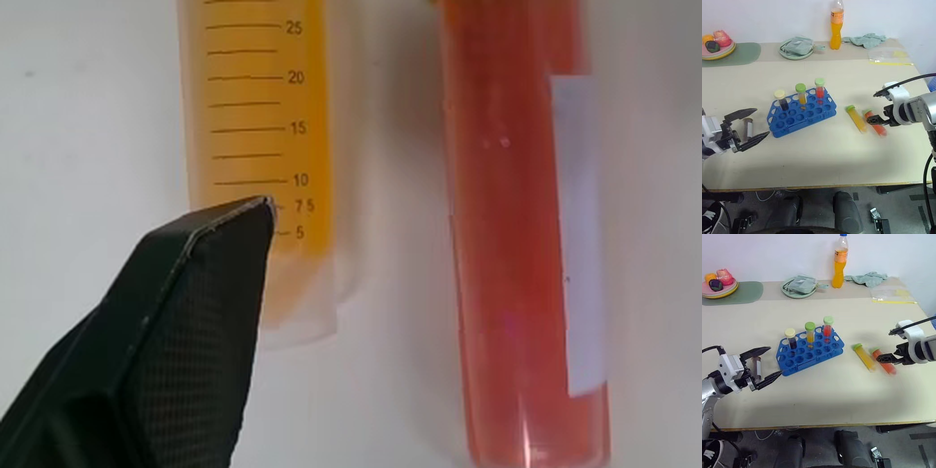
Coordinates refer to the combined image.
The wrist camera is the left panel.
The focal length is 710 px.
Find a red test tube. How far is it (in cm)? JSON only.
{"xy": [521, 189], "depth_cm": 13.0}
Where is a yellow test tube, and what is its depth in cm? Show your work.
Position in the image: (258, 25)
Opposite edges: (185, 48), (326, 35)
Apparent span = sqrt((326 - 185)^2 + (48 - 35)^2) = 142 px
Real span: about 2.7 cm
Depth = focal length * real span / apparent span = 710 * 2.7 / 142 = 13.5 cm
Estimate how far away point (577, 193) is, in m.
0.132
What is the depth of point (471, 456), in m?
0.143
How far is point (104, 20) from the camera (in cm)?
15.8
